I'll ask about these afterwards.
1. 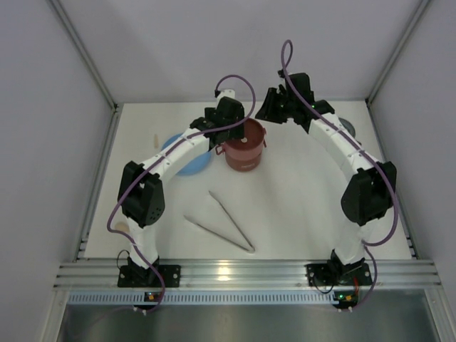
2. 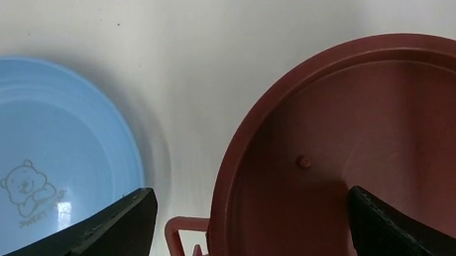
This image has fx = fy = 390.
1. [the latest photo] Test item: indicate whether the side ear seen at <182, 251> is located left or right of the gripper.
left
